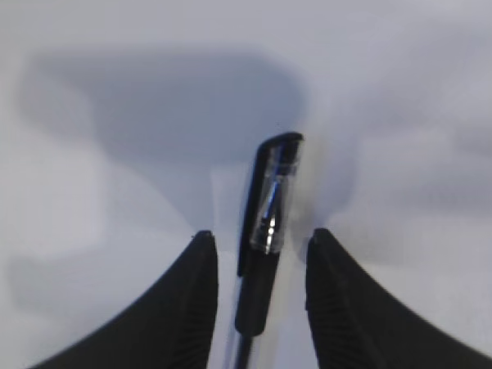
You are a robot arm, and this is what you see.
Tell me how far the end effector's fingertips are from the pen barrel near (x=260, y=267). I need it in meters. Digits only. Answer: 0.008
